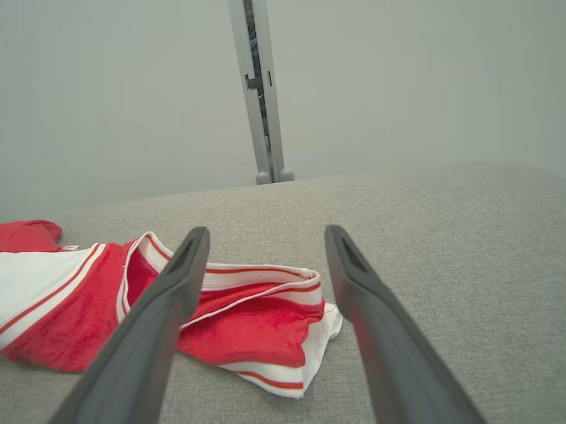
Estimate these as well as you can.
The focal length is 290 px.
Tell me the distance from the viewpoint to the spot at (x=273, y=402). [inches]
7.5 inches
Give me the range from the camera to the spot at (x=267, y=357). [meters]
0.182 meters
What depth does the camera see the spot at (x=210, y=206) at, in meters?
0.422 meters
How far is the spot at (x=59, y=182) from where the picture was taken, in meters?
0.855 meters
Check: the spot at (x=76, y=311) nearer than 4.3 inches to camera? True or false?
false
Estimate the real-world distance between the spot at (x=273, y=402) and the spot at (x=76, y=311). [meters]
0.173 meters
